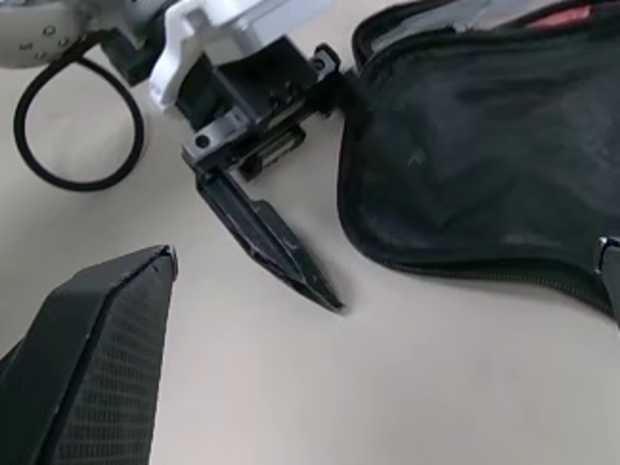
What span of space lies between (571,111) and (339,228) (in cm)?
12.6

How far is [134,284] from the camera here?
0.09 metres

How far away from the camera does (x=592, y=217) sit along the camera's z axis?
315mm

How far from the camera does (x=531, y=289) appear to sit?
12.17 inches

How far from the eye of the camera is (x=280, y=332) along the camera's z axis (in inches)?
12.22

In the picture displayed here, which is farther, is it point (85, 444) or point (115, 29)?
point (115, 29)

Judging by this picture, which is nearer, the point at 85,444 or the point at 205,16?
the point at 85,444

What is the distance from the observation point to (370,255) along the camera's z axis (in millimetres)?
325

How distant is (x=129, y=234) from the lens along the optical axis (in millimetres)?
356

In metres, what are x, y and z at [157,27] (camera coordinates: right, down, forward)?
(-0.062, -0.084, 0.306)

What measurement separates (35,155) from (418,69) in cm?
20.6

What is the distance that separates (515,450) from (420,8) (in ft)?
0.85

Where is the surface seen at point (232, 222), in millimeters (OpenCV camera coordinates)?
(-33, -4, 320)

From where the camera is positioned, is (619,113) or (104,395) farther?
(619,113)

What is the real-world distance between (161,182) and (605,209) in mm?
208

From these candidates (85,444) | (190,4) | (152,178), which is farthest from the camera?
(152,178)

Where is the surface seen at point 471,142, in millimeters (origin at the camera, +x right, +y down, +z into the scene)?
(75, -42, 351)

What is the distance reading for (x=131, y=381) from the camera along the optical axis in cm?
8.4

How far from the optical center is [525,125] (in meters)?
0.36

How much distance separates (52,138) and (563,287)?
273 mm

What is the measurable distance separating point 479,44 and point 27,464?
36.8 cm

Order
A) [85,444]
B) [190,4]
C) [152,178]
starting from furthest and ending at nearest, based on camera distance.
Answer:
[152,178], [190,4], [85,444]

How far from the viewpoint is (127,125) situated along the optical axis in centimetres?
41.1
